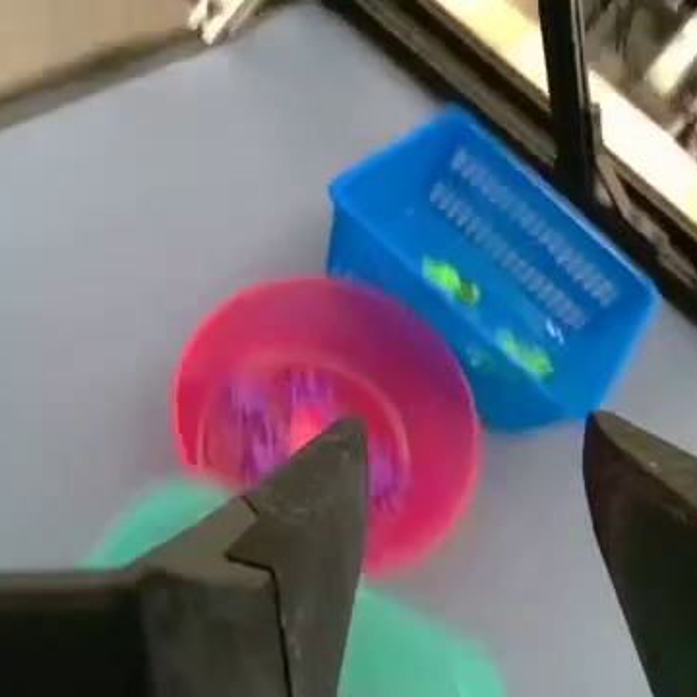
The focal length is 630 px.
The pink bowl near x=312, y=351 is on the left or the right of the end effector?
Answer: Left.
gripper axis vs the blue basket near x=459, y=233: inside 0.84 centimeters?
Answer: No.
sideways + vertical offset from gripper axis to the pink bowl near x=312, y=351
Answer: Left 5.6 centimeters, then down 4.7 centimeters.
